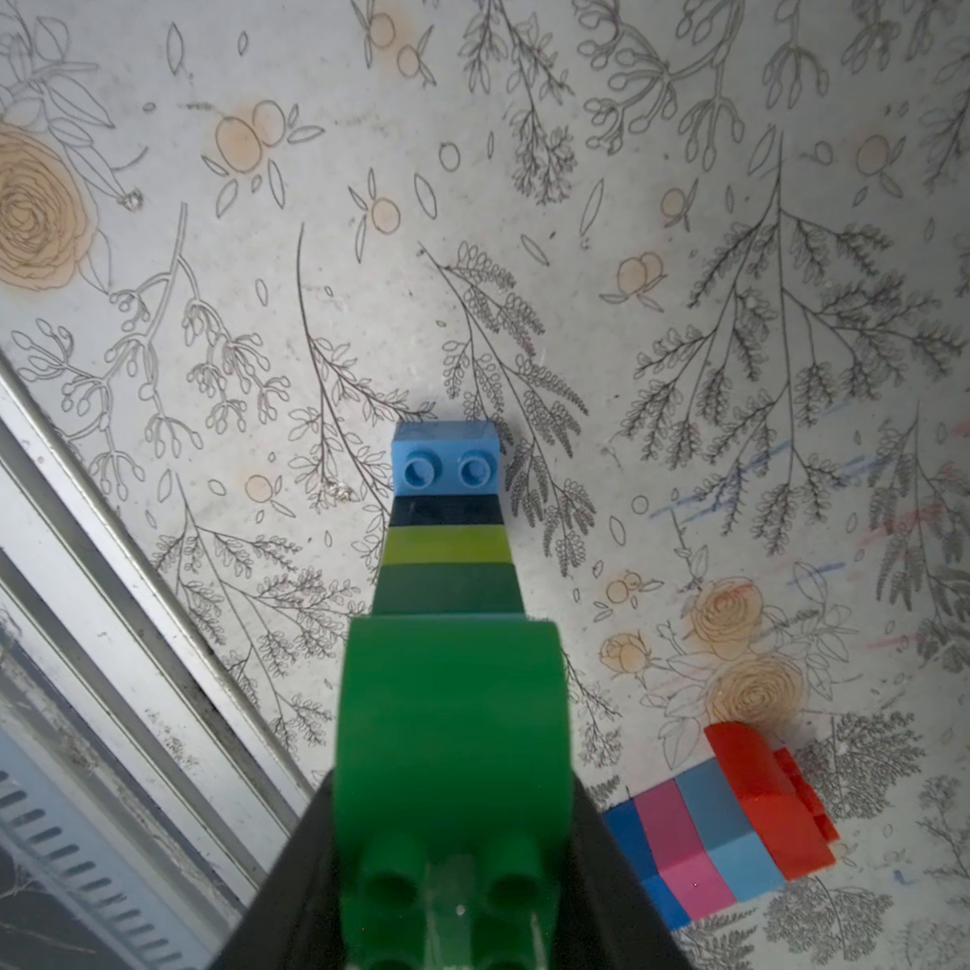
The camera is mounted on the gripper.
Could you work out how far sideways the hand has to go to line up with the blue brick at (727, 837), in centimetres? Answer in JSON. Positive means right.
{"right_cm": 10}
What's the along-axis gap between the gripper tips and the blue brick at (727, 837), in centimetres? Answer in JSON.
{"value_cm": 6}
